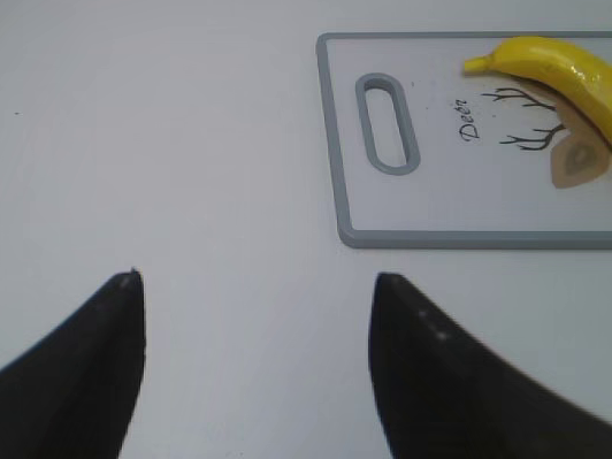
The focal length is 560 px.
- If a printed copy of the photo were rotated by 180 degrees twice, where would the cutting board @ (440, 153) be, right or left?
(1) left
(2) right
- (2) right
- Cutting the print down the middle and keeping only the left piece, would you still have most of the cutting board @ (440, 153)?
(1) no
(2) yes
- (1) no
